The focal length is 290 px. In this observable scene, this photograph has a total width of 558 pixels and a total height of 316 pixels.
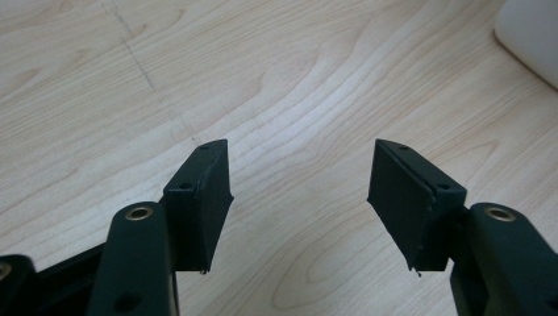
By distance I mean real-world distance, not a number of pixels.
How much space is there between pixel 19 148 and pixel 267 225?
164 mm

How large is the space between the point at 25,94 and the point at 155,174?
0.382 ft

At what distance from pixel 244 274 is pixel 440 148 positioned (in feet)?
0.48

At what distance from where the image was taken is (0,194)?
0.542 ft

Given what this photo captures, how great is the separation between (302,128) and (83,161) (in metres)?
0.14

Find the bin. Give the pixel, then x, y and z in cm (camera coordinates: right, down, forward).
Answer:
[531,40], at (18.1, -8.5, 20.5)

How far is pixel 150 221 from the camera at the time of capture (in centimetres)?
6.8

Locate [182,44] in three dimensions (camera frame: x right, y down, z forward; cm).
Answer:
(-7.5, -8.8, 22.0)

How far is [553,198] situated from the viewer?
0.17 meters

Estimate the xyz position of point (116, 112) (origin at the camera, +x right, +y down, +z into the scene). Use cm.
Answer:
(-11.0, -3.1, 19.1)

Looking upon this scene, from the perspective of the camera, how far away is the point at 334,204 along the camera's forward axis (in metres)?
0.17

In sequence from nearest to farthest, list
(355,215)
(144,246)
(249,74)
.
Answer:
1. (144,246)
2. (355,215)
3. (249,74)

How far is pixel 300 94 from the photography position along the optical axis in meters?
0.20

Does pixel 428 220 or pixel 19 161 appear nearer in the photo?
pixel 428 220

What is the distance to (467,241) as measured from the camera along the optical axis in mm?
69

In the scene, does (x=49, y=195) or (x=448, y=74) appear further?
(x=448, y=74)

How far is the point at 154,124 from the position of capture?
188 millimetres

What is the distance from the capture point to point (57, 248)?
15.3 cm
